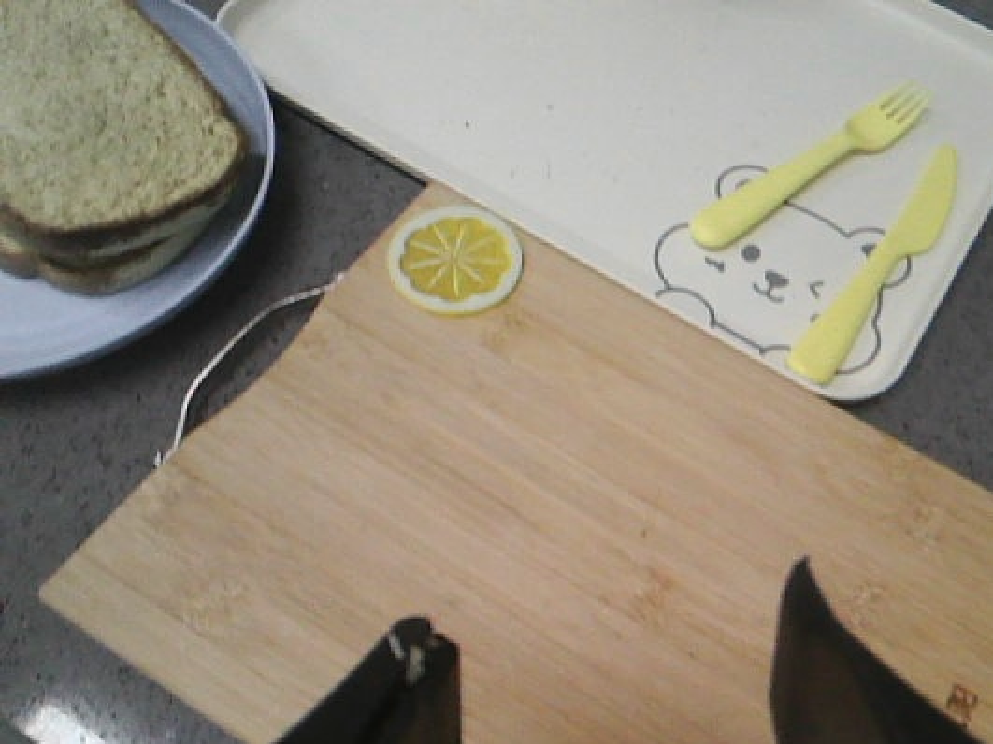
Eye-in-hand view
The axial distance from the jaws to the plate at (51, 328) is 28 cm.
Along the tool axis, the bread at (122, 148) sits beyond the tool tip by 29 cm.
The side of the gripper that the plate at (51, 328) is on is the left.
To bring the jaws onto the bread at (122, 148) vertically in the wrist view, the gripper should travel 4 cm up.
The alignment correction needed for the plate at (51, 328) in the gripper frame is 23 cm to the left and 3 cm down.
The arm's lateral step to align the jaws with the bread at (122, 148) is 19 cm to the left.
